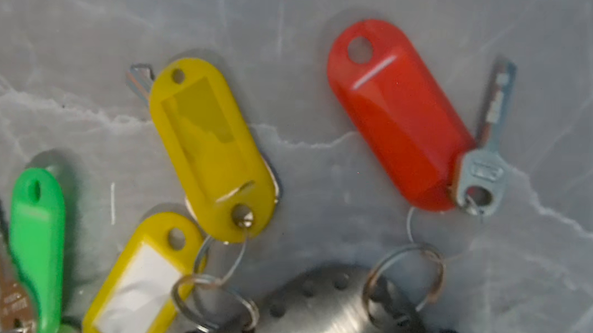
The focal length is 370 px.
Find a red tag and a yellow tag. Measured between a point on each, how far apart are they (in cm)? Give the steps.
Red tag: at (384, 85), depth ≈ 9.1 cm
Yellow tag: at (225, 174), depth ≈ 10.1 cm
Offset across the image ≈ 4.6 cm
Depth offset = 10.1 − 9.1 = 1.0 cm
Straight-line distance = √(offset across the image² + depth offset²) = √(4.6² + 1.0²) = 4.7 cm
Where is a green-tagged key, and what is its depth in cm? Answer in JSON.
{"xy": [36, 225], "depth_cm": 10.7}
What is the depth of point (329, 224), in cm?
10.0
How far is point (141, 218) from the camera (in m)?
0.108
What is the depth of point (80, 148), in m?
0.110
